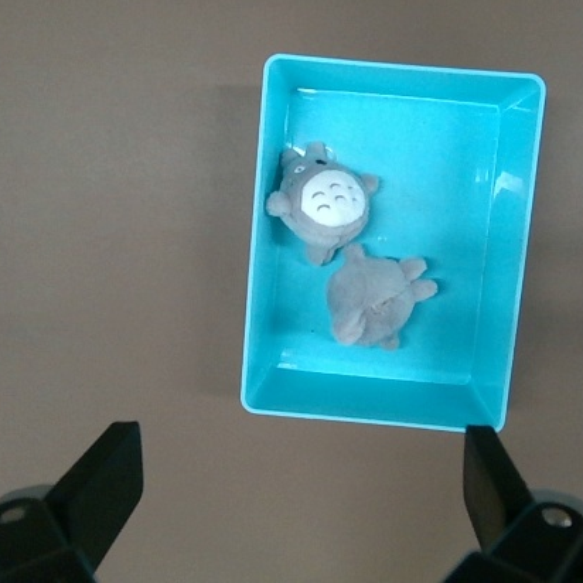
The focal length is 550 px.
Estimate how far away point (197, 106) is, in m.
0.572
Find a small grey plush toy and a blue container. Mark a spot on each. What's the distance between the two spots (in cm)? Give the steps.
Small grey plush toy: pixel (375, 292), depth ≈ 52.1 cm
Blue container: pixel (447, 136), depth ≈ 57.0 cm
Offset across the image ≈ 17.6 cm
Depth offset = 57.0 - 52.1 = 4.9 cm
Distance = √(offset across the image² + depth offset²) = √(17.6² + 4.9²) = 18.3 cm
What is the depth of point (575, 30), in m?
0.555
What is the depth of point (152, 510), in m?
0.621
